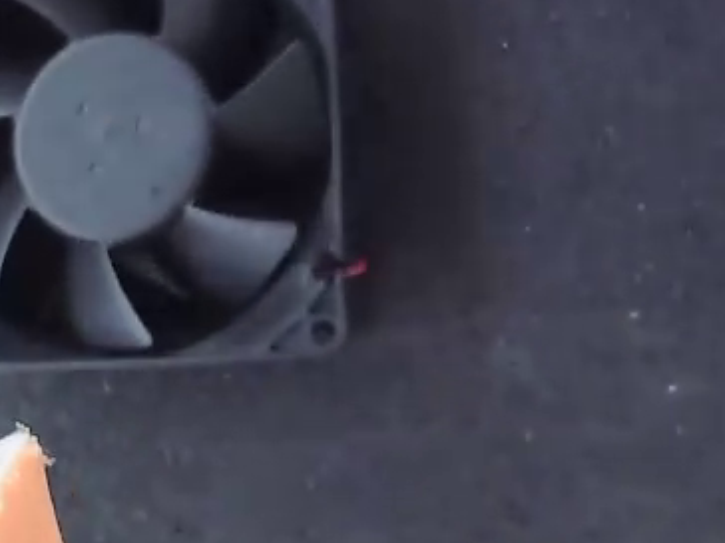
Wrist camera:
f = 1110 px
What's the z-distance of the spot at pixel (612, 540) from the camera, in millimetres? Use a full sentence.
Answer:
From the viewpoint of this photo, the spot at pixel (612, 540) is 238 mm away.
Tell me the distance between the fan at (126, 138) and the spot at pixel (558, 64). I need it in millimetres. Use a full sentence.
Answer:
The segment joining the fan at (126, 138) and the spot at pixel (558, 64) has a length of 97 mm.
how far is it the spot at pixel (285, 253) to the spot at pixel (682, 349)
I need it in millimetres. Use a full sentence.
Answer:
The segment joining the spot at pixel (285, 253) and the spot at pixel (682, 349) has a length of 92 mm.
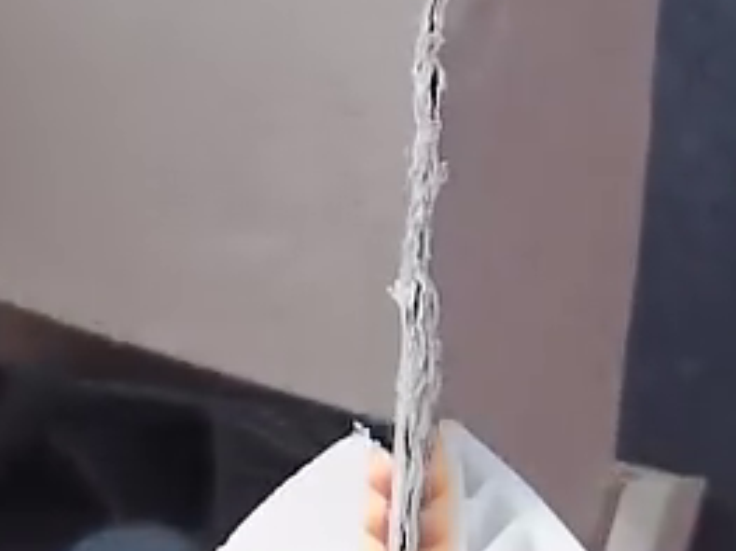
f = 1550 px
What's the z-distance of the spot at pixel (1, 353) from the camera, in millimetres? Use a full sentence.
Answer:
From the viewpoint of this photo, the spot at pixel (1, 353) is 325 mm away.
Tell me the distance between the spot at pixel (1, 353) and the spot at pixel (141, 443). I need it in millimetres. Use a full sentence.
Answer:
The segment joining the spot at pixel (1, 353) and the spot at pixel (141, 443) has a length of 43 mm.
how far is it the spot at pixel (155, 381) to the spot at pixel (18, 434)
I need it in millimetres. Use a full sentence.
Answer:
The segment joining the spot at pixel (155, 381) and the spot at pixel (18, 434) has a length of 31 mm.
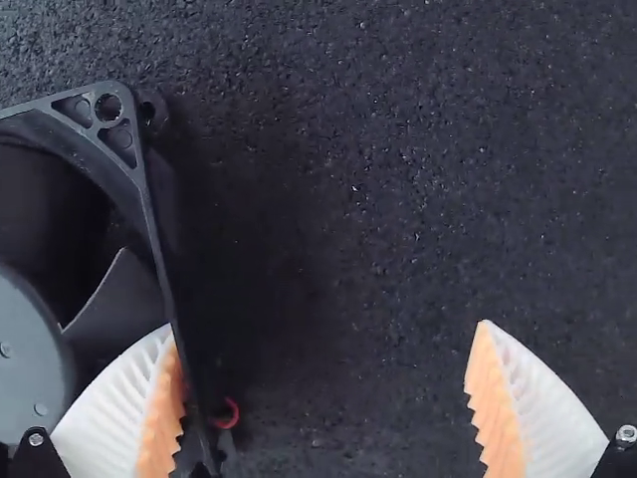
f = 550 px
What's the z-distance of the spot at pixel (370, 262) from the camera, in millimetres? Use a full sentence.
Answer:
From the viewpoint of this photo, the spot at pixel (370, 262) is 122 mm away.
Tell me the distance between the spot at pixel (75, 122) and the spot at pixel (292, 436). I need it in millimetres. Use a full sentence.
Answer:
The segment joining the spot at pixel (75, 122) and the spot at pixel (292, 436) has a length of 91 mm.
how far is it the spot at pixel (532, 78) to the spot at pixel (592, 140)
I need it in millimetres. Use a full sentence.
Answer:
The segment joining the spot at pixel (532, 78) and the spot at pixel (592, 140) has a length of 22 mm.
